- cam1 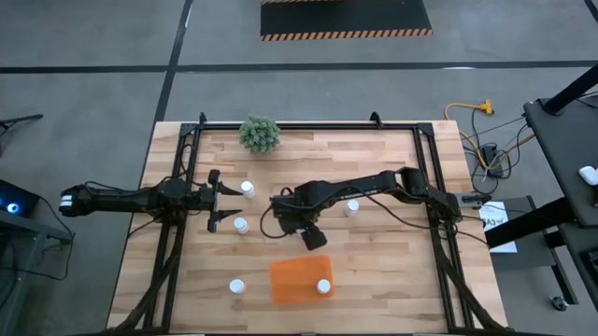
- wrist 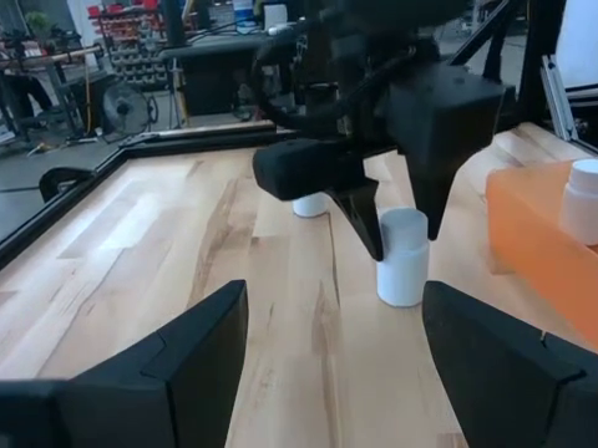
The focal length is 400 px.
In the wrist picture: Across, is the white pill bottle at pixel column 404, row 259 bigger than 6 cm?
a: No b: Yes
a
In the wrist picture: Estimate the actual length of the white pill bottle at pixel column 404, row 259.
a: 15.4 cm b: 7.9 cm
b
